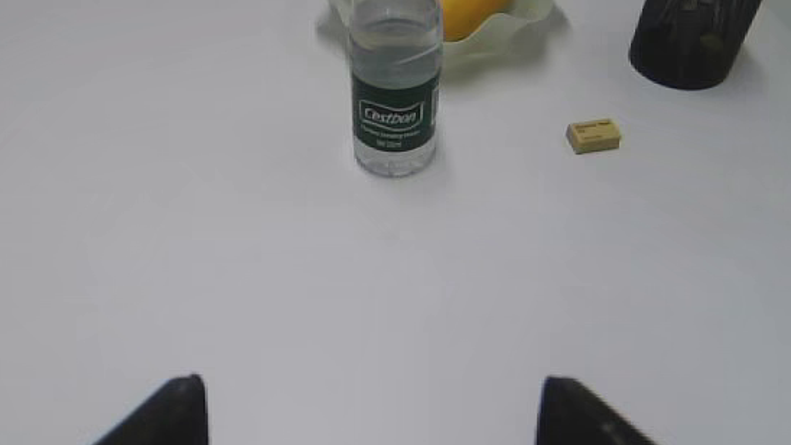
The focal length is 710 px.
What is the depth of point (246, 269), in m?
0.433
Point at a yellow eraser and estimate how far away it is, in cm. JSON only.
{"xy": [592, 136], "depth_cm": 49.4}
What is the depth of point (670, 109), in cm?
53.4
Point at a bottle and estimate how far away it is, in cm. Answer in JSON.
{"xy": [397, 31], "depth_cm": 40.7}
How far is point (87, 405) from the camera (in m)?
0.371
